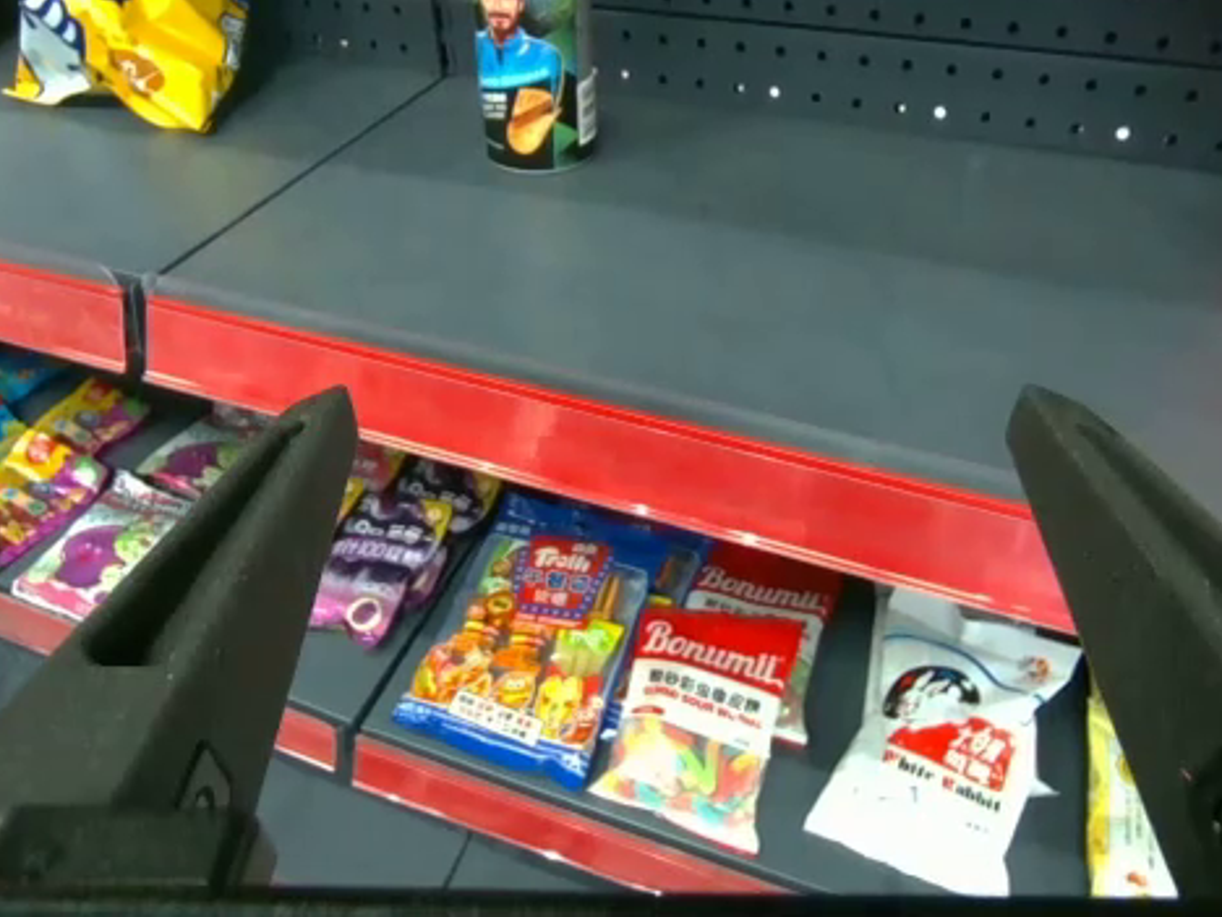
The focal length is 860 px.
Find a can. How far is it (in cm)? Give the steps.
Position in the image: (531, 66)
Edges: (476, 74), (596, 74)
Apparent size = 596 - 476 = 120 px
Actual size ~ 6.2 cm
Depth = focal length * actual size / apparent size = 860 * 6.2 / 120 = 44.4 cm
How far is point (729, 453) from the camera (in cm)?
31.0
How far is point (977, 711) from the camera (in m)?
0.618
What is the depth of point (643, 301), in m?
0.370
